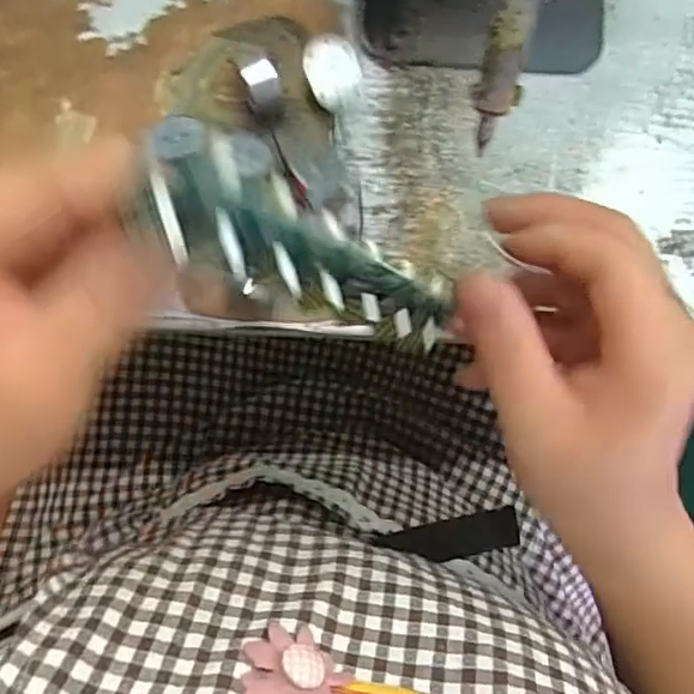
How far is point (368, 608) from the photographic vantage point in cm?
23.9

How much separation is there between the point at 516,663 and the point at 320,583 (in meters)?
0.07

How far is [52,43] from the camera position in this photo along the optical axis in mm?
277

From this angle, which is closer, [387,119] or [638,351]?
[638,351]

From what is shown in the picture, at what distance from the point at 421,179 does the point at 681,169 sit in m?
0.12

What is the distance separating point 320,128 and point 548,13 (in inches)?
4.58

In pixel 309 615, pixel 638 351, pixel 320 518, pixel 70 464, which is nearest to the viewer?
pixel 638 351

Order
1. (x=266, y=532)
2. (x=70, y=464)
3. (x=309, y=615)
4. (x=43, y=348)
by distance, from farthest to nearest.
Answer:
(x=70, y=464) > (x=266, y=532) > (x=309, y=615) > (x=43, y=348)

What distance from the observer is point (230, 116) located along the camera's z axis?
287mm

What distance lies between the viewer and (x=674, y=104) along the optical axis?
307 millimetres

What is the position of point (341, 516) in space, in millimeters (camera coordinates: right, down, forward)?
(-3, 94, 368)

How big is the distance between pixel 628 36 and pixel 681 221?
0.281 feet

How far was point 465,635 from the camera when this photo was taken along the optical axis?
23.3cm

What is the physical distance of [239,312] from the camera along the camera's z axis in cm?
28.3

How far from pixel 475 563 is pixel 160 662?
0.23 meters

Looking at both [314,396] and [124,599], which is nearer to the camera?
[124,599]

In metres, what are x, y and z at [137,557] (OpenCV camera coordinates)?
(-0.076, 0.077, 0.242)

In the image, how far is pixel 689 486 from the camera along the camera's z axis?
1467mm

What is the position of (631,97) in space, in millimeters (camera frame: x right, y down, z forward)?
(128, -112, 306)

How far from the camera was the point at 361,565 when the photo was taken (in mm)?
255

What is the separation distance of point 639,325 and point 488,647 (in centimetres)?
12.1

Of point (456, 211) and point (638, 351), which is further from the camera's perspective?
point (456, 211)

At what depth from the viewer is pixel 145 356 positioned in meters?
0.48
